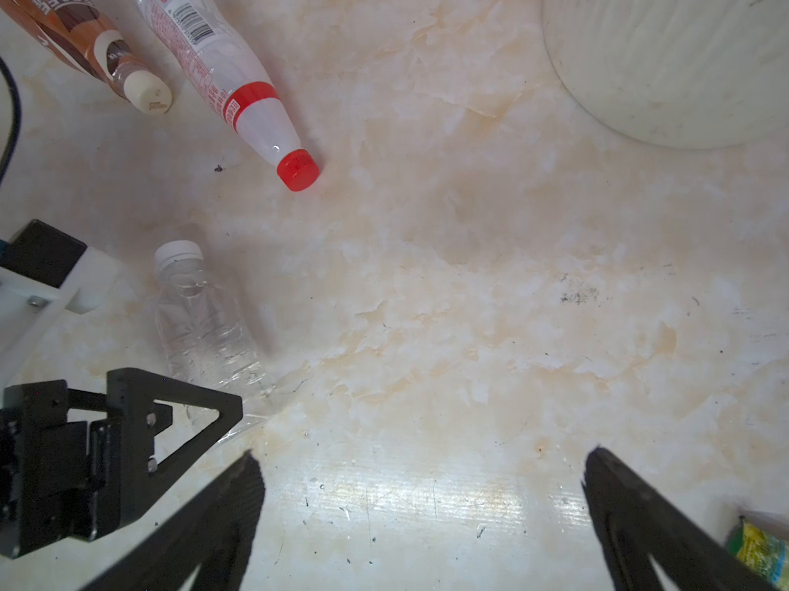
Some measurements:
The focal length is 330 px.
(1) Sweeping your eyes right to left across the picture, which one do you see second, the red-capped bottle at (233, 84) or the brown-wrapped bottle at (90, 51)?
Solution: the brown-wrapped bottle
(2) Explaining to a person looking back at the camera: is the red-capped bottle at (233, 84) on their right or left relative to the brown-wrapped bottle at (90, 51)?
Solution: left
